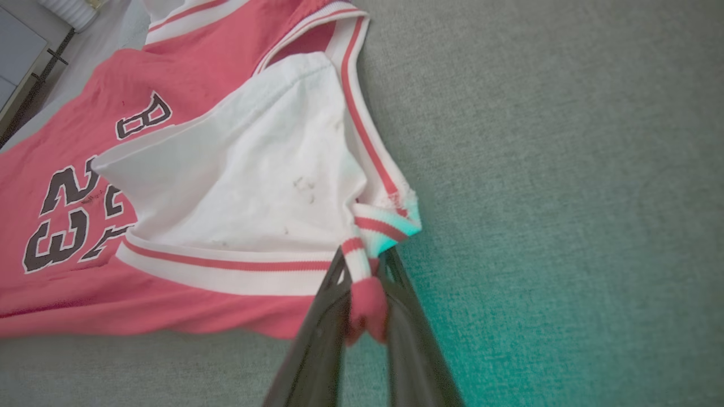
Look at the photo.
which of the red-and-white striped shoulder strap at [365, 271] and the point at [314, 207] does the camera see from farther away My answer is the point at [314, 207].
Compute the norm of the vector from the armhole at [248, 169] to the point at [369, 310]. Approximately 10 cm.
Along the viewing direction, how far away is the armhole at [248, 169]? The depth is 13 cm.
Who's closer to the camera, the point at [103, 131] or the point at [509, 338]? Going with the point at [509, 338].
how much deeper in the frame is the point at [299, 61] than the point at [369, 310] 6 cm farther.
How far is the point at [314, 207] to the point at [509, 338]? About 9 cm.
Camera distance of the point at [145, 265]? Estimated at 14 cm.
